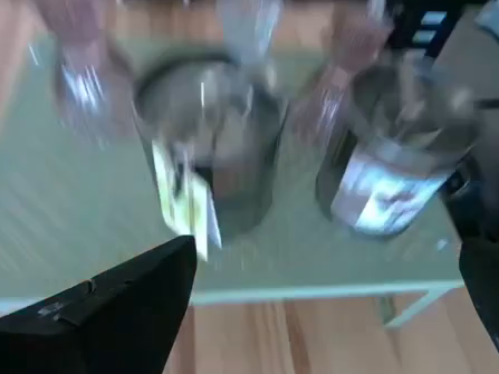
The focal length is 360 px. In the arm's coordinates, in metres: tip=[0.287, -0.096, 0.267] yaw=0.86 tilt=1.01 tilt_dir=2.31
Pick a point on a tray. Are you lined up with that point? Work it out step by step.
Tray: pixel (70, 250)
Going straight down, the gripper lands: below the picture
Offset right in the picture ≈ -0.124 m
Offset up in the picture ≈ 0.049 m
Picture right, in the arm's axes = (cos(yaw), sin(yaw)) = (cos(0.86), sin(0.86)) = (0.652, 0.758)
Picture up, in the arm's axes = (-sin(yaw), cos(yaw)) = (-0.758, 0.652)
Move = offset right * picture right + offset up * picture up = -0.124 * (0.652, 0.758) + 0.049 * (-0.758, 0.652) = (-0.118, -0.062) m
Goal = tip + move = (0.287, -0.096) + (-0.118, -0.062) = (0.169, -0.158) m
Distance to move = sqrt((-0.118)^2 + (-0.062)^2) = 0.133 m
Lined up (within 0.02 m)? 0.133 >= 0.02, so no
